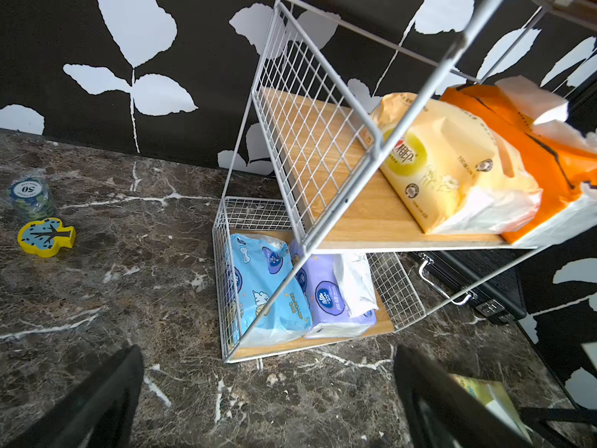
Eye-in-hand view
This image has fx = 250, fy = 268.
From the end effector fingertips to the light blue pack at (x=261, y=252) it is 11 in.
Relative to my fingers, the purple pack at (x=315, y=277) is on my right.
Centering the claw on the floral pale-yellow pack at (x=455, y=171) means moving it 5 in to the right and 1 in up.
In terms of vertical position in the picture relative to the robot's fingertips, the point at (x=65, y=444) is further down.
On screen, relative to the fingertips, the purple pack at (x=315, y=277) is higher.
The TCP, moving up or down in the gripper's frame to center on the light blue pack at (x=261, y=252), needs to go 5 in down.
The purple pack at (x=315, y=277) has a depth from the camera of 14 in.
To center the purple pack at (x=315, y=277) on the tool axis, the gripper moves 2 in to the right and 6 in down.
